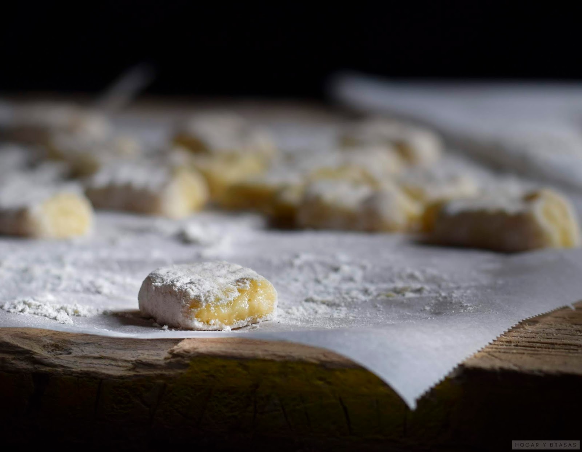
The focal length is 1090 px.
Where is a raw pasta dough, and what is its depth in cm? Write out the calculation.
Location: (208, 296)
Edge pixels: (139, 295), (276, 298)
Size in the image = sqrt((276 - 139)^2 + (298 - 295)^2) = 137 px
Actual size: about 3.0 cm
Distance from the camera = focal length * actual size / size in the image = 1090 * 3.0 / 137 = 23.9 cm
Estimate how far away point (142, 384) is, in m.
0.222
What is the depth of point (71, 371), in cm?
22.3
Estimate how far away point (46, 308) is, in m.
0.244
